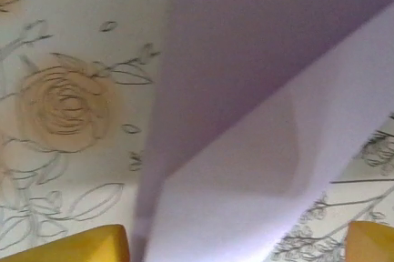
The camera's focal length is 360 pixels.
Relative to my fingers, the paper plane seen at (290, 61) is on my right.
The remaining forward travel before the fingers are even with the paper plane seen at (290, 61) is 2.7 centimeters.
